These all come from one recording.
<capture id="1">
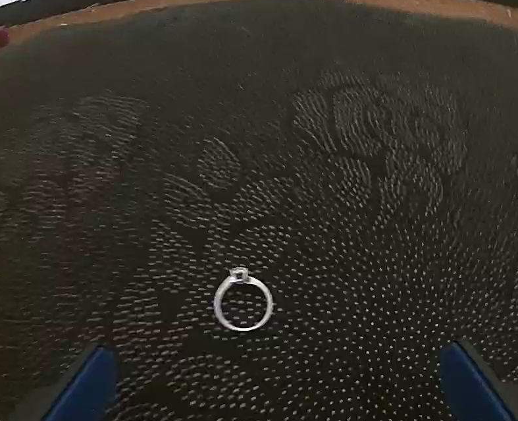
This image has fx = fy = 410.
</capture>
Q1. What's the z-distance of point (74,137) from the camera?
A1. I'd say 7.3 in.

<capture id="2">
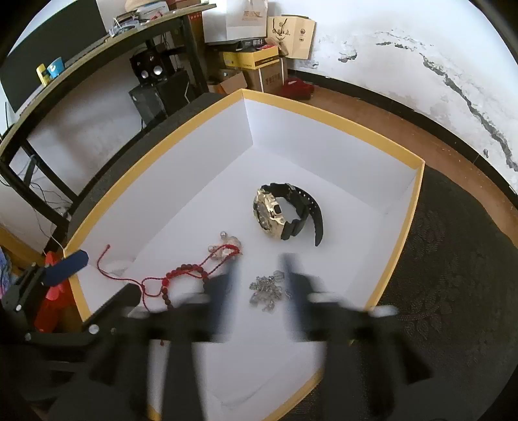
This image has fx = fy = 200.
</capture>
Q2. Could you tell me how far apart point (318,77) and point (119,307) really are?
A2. Straight line: 66.1 in.

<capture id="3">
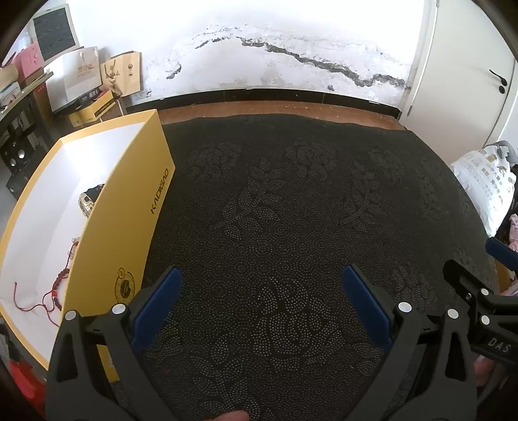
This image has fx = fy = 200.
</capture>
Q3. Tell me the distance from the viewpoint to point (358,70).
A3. It's 45.7 in away.

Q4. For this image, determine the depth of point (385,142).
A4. Maybe 14.6 in.

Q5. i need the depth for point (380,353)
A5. Around 5.7 in.

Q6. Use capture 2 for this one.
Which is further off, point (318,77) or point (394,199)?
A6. point (318,77)

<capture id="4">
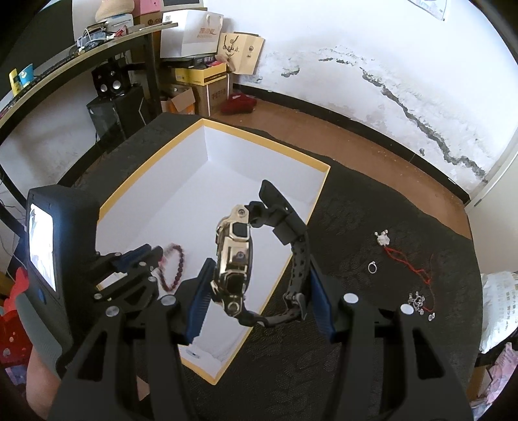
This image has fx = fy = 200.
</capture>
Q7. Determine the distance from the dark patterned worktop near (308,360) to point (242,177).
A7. Around 13.5 in, point to point.

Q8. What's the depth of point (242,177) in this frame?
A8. Close to 15.2 in.

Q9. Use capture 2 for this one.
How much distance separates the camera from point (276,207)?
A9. Depth: 7.9 in.

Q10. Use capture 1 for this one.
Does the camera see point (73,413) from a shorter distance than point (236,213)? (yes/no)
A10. Yes

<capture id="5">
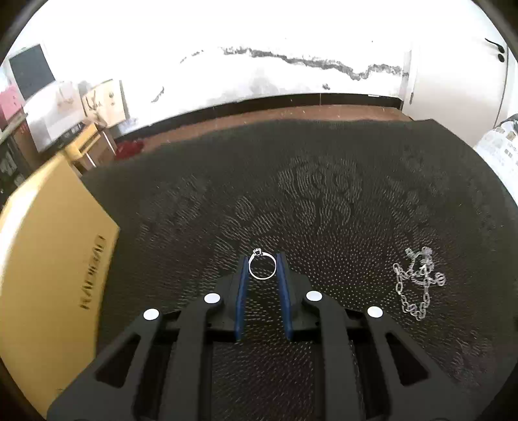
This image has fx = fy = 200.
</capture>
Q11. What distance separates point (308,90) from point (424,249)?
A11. roughly 57.2 in

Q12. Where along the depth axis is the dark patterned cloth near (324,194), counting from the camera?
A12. The depth is 7.2 in.

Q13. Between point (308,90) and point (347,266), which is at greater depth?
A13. point (308,90)

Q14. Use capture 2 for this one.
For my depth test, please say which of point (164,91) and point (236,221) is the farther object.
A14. That's point (164,91).

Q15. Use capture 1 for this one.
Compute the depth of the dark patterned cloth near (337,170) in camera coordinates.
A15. That's 6.6 in.

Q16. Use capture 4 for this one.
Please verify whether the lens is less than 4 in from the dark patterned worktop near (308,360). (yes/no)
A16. No

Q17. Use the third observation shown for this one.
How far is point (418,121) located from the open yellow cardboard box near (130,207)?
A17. Just about 76.6 in.

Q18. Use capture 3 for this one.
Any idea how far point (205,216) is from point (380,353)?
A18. Estimated: 10.7 in.

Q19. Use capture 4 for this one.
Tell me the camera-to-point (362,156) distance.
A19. 48.6 in, roughly.

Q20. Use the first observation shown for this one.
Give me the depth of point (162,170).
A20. Close to 6.7 in.

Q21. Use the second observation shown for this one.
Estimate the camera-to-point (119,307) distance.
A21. Close to 3.5 in.

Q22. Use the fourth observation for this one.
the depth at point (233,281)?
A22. I'd estimate 3.4 in.

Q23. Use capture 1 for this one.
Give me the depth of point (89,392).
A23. The camera is 3.6 in from point (89,392).

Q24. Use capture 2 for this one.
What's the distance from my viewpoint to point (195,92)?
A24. I'd estimate 35.2 in.

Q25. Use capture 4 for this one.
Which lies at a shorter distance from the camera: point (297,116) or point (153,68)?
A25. The nearer one is point (153,68).

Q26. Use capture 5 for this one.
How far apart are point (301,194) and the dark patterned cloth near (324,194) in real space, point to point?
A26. It comes to 0.9 in.

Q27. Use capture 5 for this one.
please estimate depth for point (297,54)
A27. Around 40.6 in.

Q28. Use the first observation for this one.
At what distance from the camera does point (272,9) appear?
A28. I'd estimate 10.3 in.

